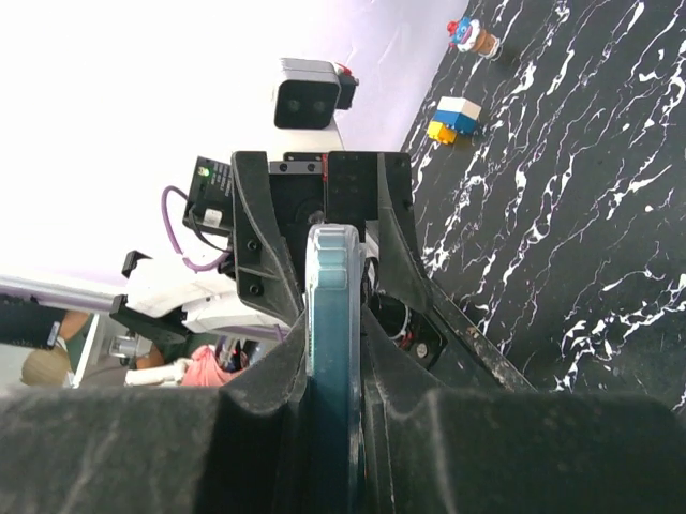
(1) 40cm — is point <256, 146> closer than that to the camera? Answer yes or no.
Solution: no
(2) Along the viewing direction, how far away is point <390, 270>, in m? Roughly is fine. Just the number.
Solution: 0.29
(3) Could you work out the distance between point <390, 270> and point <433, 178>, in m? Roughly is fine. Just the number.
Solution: 0.41
